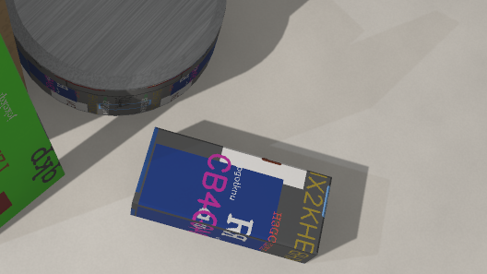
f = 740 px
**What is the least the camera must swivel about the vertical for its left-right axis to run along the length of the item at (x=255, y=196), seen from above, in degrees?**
13

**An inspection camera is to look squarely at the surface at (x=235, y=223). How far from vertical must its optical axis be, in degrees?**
1

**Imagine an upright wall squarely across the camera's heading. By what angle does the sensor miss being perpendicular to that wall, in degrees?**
22

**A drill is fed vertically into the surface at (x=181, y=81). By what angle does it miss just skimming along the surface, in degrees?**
0

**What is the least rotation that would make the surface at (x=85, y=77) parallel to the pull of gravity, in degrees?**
45

